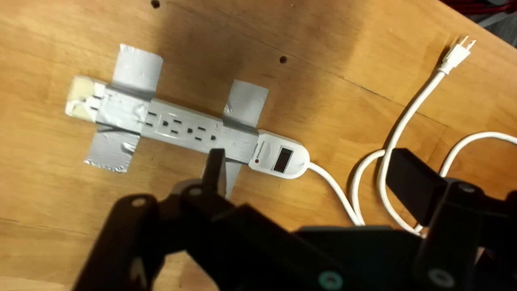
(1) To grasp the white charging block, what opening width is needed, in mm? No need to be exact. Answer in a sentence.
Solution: That'd be about 53 mm.
